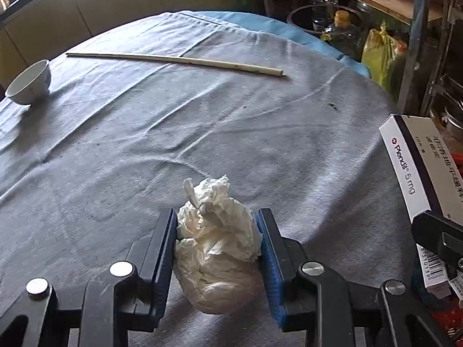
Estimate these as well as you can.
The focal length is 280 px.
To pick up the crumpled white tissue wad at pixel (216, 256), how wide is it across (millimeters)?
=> 32 mm.
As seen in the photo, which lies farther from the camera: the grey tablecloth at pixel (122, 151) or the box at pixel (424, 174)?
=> The grey tablecloth.
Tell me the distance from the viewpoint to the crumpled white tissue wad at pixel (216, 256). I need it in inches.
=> 3.9 in.
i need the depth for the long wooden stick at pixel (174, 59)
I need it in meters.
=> 0.442 m.
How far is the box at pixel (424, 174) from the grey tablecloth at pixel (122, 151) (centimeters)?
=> 31.1 cm.
